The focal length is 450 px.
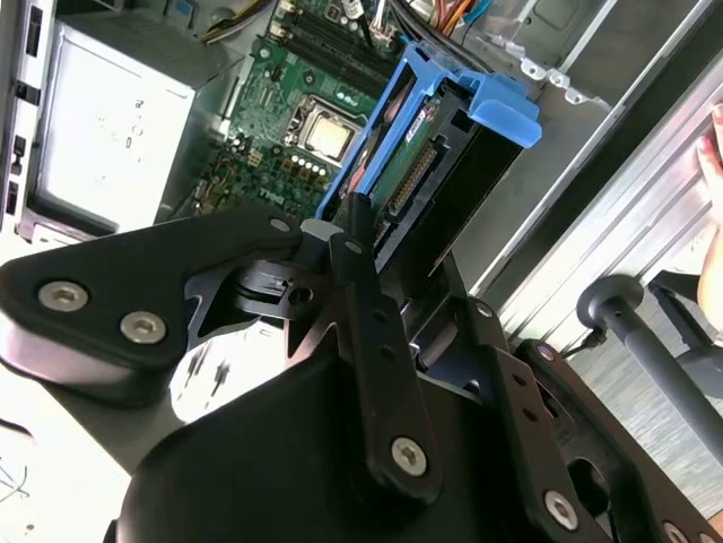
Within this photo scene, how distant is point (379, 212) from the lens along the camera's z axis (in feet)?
0.473

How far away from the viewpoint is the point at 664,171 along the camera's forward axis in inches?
18.43

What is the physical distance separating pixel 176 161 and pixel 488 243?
0.244 metres

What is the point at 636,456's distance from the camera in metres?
0.094

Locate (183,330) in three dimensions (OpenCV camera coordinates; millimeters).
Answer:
(-28, 10, 71)

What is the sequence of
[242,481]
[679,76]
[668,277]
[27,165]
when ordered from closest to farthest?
[242,481] < [679,76] < [27,165] < [668,277]

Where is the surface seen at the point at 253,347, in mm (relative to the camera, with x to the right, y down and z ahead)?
(-140, 104, 588)

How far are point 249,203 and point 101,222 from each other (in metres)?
0.164

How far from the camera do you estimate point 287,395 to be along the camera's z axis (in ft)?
0.241

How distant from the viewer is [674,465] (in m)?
2.177

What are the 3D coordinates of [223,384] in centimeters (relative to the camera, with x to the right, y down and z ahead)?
(-18.1, 15.2, 58.9)

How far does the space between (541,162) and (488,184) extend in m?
0.242

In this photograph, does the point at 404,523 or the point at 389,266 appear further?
the point at 389,266

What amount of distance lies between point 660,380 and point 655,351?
0.033 m

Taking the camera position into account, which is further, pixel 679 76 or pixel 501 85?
pixel 679 76

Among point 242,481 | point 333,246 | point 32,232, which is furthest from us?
point 32,232

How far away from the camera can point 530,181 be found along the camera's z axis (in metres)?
0.347

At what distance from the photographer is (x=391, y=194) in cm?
14.0

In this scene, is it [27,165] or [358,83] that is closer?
[27,165]

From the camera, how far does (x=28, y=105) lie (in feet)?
0.870

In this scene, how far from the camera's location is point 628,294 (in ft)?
1.766

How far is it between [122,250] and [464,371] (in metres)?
0.080

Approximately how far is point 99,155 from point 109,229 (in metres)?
0.055
